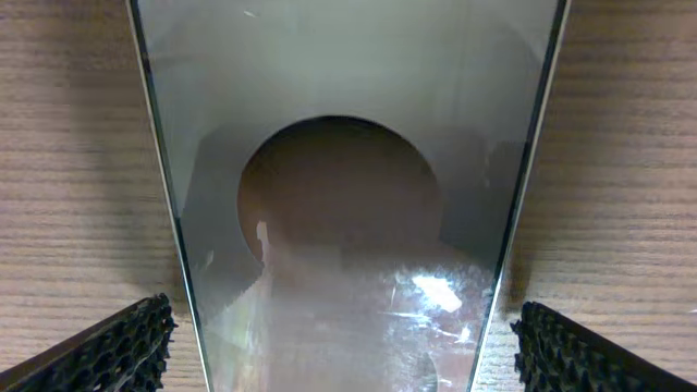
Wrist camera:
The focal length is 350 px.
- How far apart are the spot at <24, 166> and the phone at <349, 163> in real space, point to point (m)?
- 0.078 m
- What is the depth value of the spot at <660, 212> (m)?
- 0.087 m
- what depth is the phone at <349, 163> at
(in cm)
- 8.1 cm
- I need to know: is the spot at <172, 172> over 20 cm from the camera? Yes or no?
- no
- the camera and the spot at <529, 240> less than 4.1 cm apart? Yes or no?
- no
